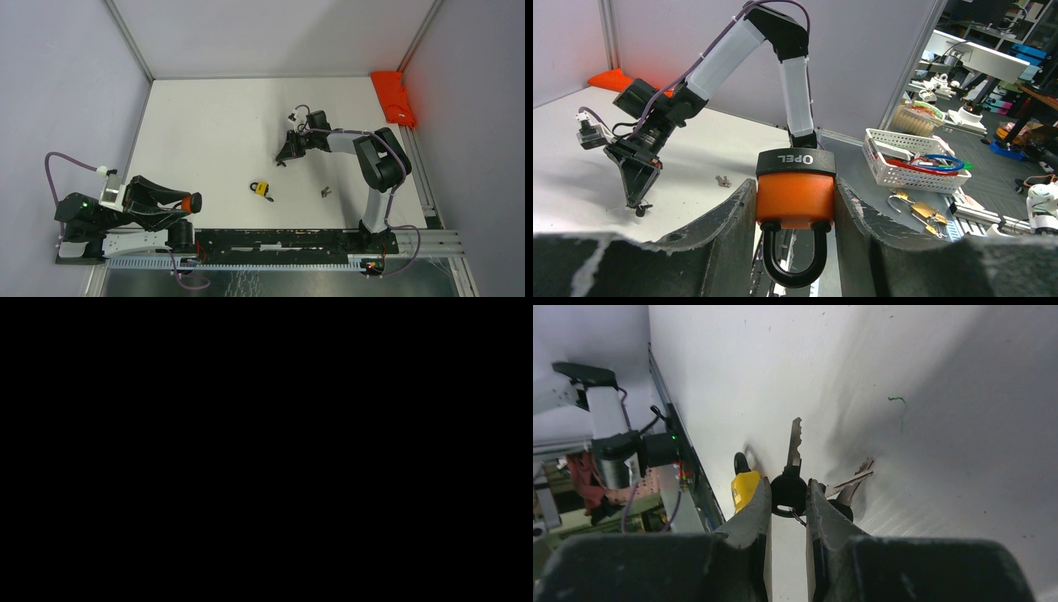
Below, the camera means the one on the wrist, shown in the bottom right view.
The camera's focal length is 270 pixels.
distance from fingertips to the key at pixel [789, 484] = 0.8 cm.
